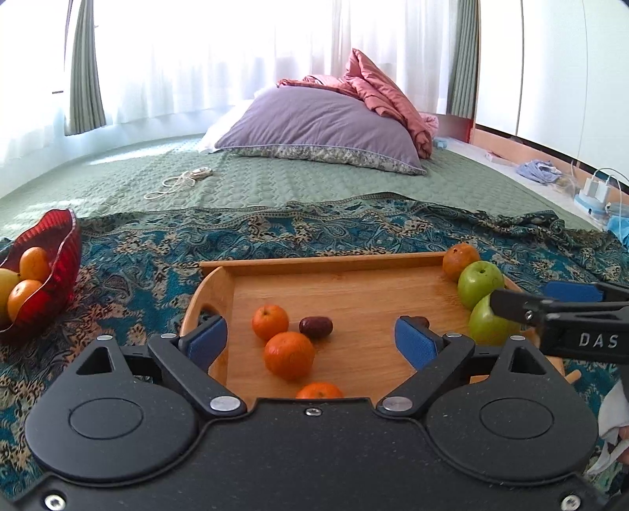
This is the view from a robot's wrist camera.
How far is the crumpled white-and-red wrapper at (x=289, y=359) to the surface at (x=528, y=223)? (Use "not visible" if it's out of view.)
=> not visible
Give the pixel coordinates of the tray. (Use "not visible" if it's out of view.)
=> (x=212, y=293)
